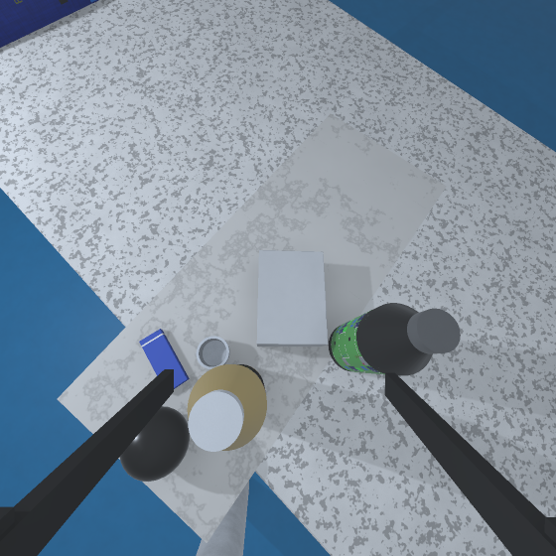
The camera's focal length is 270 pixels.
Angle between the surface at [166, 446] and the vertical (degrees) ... 55
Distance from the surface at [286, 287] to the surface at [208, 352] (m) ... 0.127
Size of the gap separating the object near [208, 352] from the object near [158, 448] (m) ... 0.051
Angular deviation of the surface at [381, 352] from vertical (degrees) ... 26
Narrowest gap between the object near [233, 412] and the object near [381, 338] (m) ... 0.092
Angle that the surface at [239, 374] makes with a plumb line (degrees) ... 24
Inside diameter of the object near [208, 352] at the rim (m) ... 0.033
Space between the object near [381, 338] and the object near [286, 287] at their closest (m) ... 0.010
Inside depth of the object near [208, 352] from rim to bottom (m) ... 0.017
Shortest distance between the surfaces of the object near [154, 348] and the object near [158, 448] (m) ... 0.017
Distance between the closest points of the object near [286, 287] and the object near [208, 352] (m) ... 0.034
